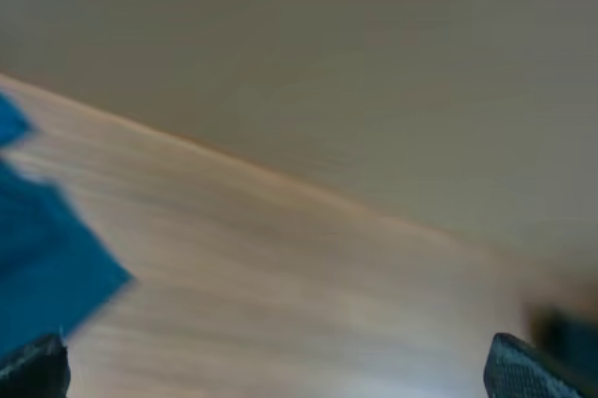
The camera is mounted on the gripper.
(1) From the camera, how far is the navy garment located at 29,272 (centimetres)? Roughly is fine.
Solution: 40
(2) Estimate the left/right move needed to align the gripper with the navy garment located at 29,272. (Unit: centimetres) Roughly is fine.
Solution: 23 left
